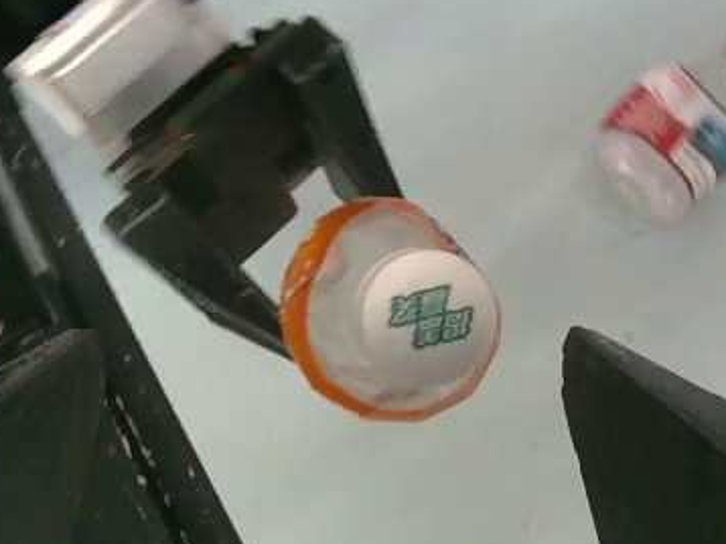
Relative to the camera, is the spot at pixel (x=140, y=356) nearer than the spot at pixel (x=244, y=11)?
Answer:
Yep.
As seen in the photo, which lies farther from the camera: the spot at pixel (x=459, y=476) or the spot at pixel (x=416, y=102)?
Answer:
The spot at pixel (x=416, y=102).
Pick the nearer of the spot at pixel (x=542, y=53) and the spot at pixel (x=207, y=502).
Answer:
The spot at pixel (x=207, y=502).
